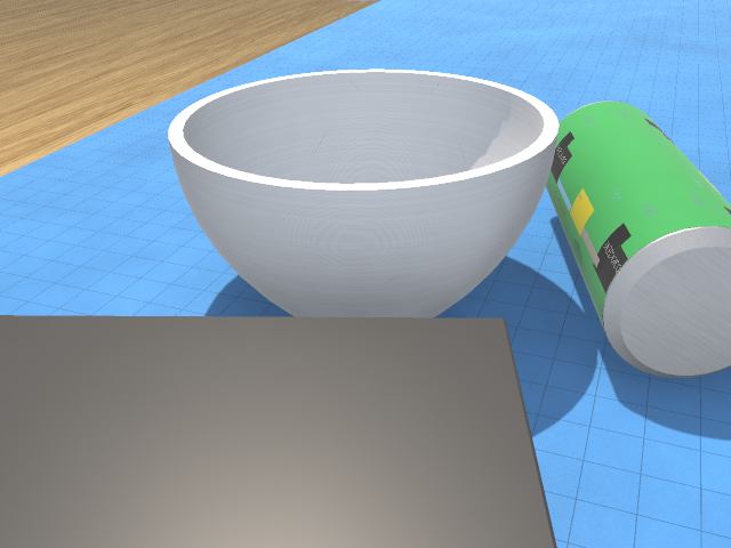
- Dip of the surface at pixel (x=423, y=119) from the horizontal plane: 77°
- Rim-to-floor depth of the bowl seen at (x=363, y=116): 6.3 centimetres
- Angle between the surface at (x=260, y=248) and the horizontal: 74°
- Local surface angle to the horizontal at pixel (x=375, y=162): 62°
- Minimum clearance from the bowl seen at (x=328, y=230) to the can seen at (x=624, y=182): 1.5 centimetres
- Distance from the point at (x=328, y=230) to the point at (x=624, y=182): 10.7 centimetres
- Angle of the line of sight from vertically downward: 61°
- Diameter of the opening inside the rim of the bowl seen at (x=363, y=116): 12.4 centimetres
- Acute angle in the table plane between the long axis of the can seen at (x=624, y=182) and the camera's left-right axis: 87°
